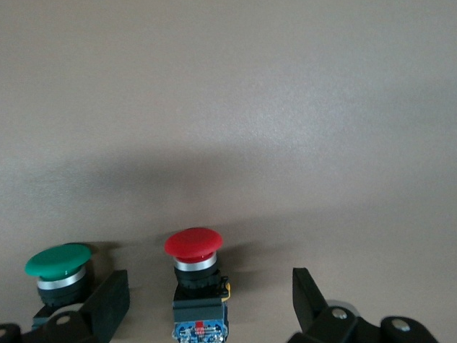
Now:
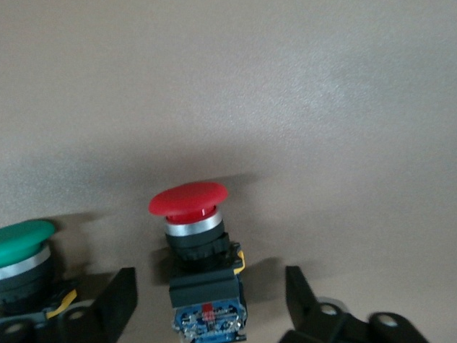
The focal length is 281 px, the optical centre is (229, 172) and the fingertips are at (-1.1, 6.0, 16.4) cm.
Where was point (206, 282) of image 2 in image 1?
[201, 306]
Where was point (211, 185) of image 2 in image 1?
[212, 234]
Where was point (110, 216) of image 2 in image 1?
[133, 246]
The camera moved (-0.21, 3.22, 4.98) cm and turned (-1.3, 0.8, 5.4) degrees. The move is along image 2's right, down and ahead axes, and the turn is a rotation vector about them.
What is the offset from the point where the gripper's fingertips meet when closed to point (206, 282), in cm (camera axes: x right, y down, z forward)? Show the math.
Match in image 1: (201, 306)
Lens distortion: small
Corrected for the turn = (201, 306) rotated by (1.3, -0.8, -5.4) degrees = (210, 301)
Shift in y = 301 - 282 = 19 px
Pixels from centre = 301 - 172 = 129 px
Depth = (focal length * move down - pixels from centre * move ahead) / shift = (281 * 3.22 - 129 * 4.98) / 19 = (904.82 - 642.42) / 19 = 262.4 / 19 = 13.8 cm
Right of the camera = (x - centre x) * depth / focal length = (206 - 229) * 13.8 / 281 = -1.1 cm
Down from the camera = (y - centre y) * depth / focal length = (282 - 172) * 13.8 / 281 = 5.4 cm
From the fingertips = (right, down, depth) - fingertips = (-1.1, 5.4, 13.8) - (-1.1, 6.0, 16.4) = (0.0, -0.6, -2.6) cm
Is that point where the fingertips would close? maybe
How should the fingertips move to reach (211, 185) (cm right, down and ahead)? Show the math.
Match in image 1: (212, 234)
Lens distortion: small
Corrected for the turn = (212, 234) rotated by (1.3, -0.8, -5.4) degrees = (214, 229)
Shift in y = 229 - 185 = 44 px
Pixels from centre = 229 - 172 = 57 px
Depth = (focal length * move down - pixels from centre * move ahead) / shift = (281 * 3.22 - 57 * 4.98) / 44 = (904.82 - 283.86) / 44 = 620.96 / 44 = 14.1 cm
Right of the camera = (x - centre x) * depth / focal length = (211 - 229) * 14.1 / 281 = -0.9 cm
Down from the camera = (y - centre y) * depth / focal length = (185 - 172) * 14.1 / 281 = 0.7 cm
From the fingertips = (right, down, depth) - fingertips = (-0.9, 0.7, 14.1) - (-1.1, 6.0, 16.4) = (0.2, -5.3, -2.3) cm
Is that point where the fingertips would close? no
